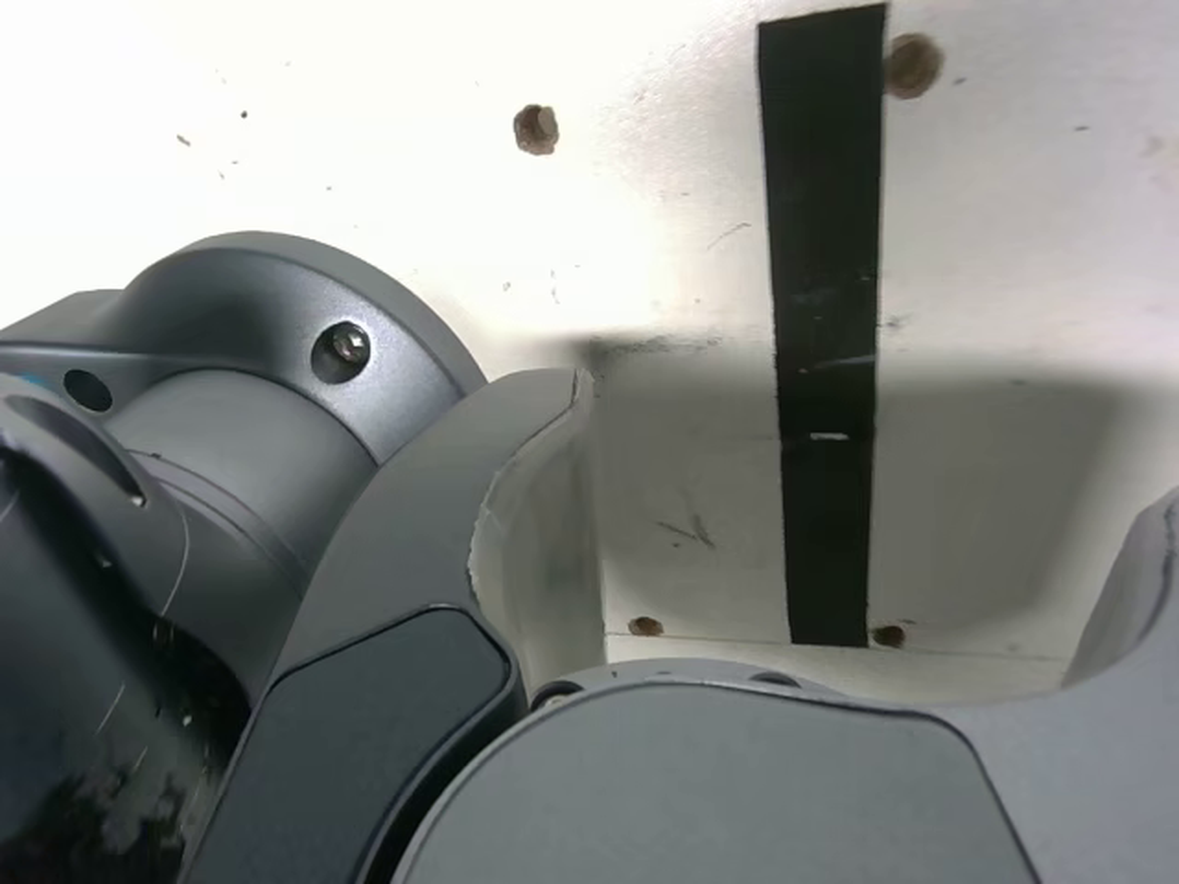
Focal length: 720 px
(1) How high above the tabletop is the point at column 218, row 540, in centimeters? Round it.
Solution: 6
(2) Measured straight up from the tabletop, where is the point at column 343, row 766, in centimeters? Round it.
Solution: 11
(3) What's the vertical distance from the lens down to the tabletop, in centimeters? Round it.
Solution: 14
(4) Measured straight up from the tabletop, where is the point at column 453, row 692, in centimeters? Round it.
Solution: 10
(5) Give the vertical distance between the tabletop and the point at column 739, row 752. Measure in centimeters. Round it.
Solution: 10
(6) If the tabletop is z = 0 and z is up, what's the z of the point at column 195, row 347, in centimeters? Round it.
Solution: 2
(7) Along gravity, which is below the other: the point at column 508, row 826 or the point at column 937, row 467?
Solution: point at column 937, row 467
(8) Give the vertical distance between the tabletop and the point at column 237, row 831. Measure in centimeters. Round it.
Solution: 12
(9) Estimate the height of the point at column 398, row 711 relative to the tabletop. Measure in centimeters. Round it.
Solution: 10
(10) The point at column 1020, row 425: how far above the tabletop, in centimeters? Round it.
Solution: 0
